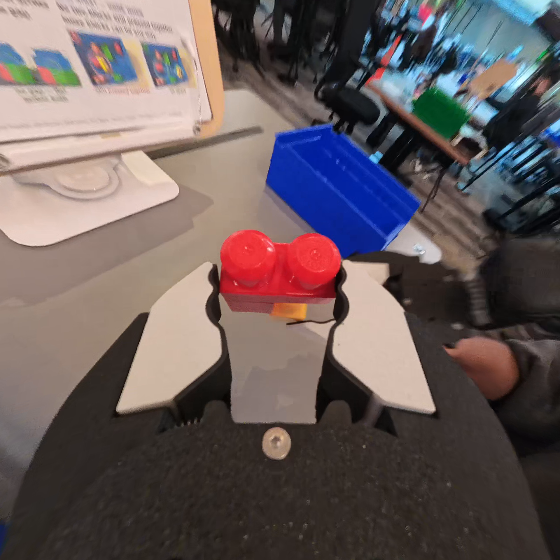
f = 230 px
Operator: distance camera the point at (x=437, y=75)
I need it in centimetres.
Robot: It's 190.7 centimetres away.
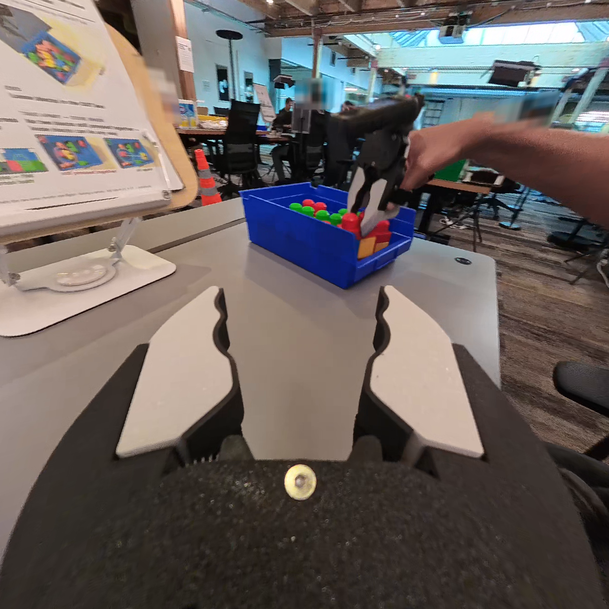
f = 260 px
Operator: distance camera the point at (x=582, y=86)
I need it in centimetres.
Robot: It's 469.5 centimetres away.
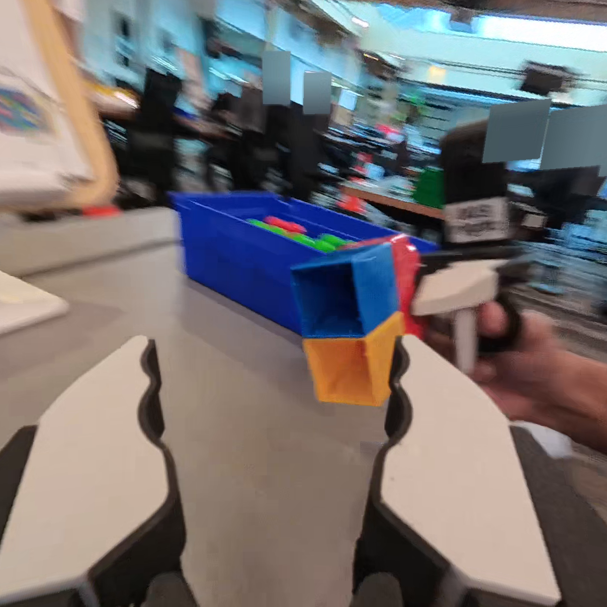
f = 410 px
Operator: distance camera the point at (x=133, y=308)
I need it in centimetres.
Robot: It's 44.9 centimetres away.
